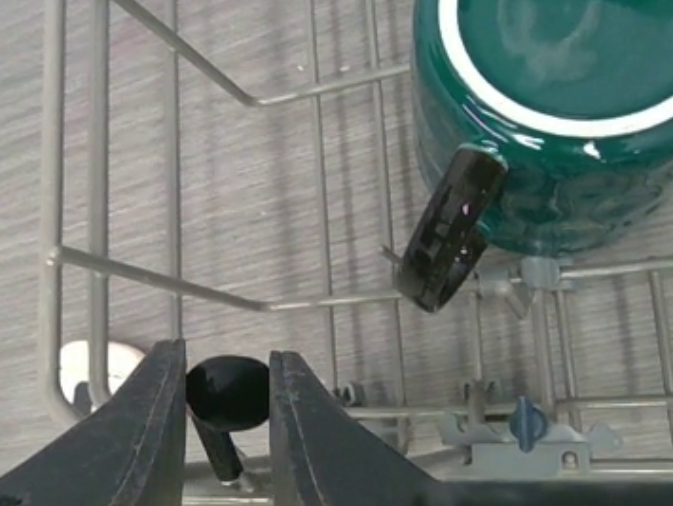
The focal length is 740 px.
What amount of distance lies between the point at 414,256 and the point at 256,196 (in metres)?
0.147

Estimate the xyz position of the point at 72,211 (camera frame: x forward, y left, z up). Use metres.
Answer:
(0.378, 0.139, 0.022)

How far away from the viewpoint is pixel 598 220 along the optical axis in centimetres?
21.9

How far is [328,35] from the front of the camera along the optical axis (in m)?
0.348

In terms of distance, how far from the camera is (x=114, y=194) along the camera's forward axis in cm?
37.1

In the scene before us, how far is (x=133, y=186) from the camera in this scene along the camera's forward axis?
0.369 m

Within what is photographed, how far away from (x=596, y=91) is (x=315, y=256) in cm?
16.8

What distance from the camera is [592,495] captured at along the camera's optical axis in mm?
35

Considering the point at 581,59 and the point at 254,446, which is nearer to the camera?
the point at 581,59

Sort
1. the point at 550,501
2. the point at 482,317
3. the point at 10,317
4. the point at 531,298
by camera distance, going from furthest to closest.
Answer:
1. the point at 10,317
2. the point at 482,317
3. the point at 531,298
4. the point at 550,501

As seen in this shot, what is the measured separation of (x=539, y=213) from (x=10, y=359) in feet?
0.942

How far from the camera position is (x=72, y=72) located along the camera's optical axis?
39.5 cm

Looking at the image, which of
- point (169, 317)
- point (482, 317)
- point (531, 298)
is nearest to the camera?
point (531, 298)

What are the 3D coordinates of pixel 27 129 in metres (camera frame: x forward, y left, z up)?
(0.399, 0.172, 0.069)

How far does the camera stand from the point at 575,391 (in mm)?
283

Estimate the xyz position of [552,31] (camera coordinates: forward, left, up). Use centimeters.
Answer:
(18.6, -5.1, 5.3)

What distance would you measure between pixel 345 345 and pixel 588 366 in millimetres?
94

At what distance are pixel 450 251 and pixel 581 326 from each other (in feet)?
0.350

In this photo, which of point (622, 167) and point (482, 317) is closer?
point (622, 167)

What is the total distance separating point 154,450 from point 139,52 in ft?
1.067

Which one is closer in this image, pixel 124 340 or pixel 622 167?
pixel 622 167

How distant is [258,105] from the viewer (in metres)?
0.314

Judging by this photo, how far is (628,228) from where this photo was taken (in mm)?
244
